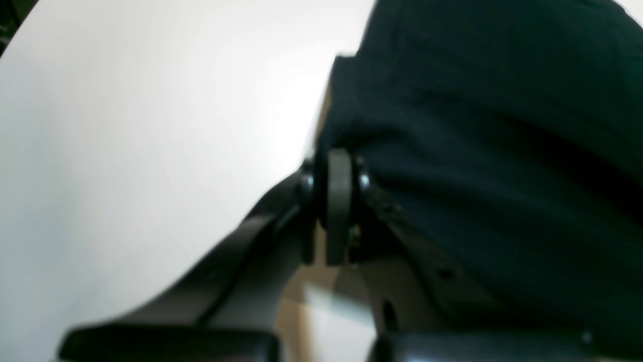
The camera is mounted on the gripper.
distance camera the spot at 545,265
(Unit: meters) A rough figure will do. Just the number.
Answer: 0.16
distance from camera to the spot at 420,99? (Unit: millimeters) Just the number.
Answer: 185
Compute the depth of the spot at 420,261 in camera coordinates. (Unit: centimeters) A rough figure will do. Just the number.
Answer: 6
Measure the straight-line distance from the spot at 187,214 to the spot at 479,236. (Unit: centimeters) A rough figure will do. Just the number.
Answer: 17
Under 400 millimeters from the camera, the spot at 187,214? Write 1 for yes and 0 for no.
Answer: 1
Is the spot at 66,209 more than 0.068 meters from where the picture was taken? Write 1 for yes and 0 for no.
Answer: 1
